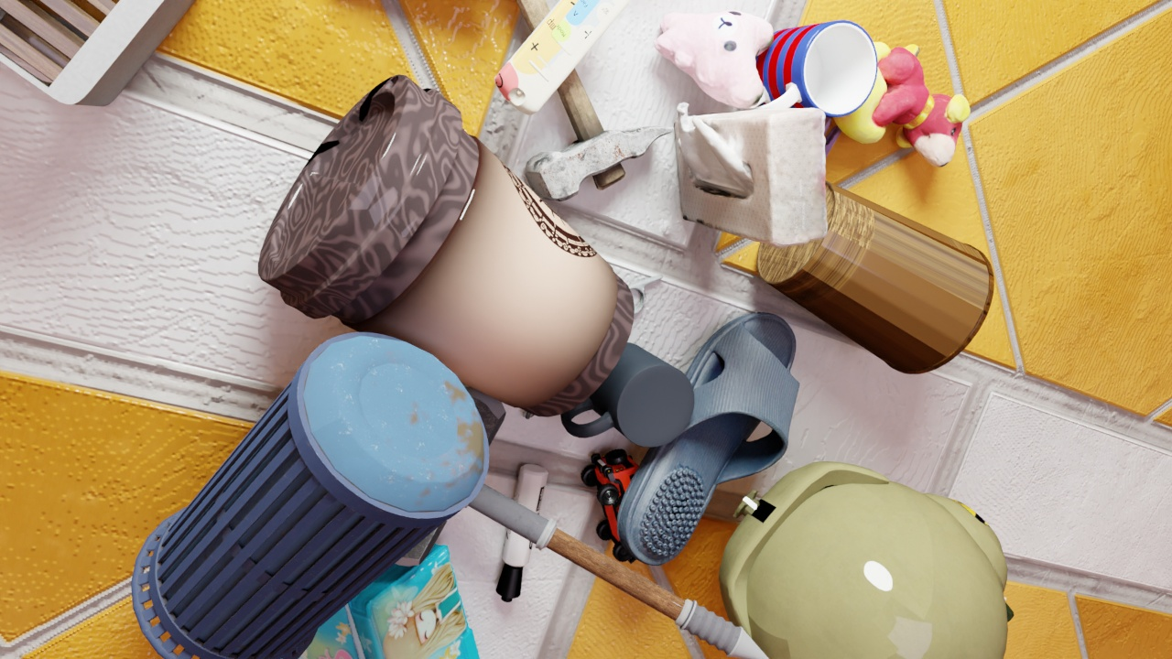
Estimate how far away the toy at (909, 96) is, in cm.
76.2
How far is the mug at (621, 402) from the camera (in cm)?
71.6
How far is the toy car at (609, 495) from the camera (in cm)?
75.7
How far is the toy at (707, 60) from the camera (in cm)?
68.2
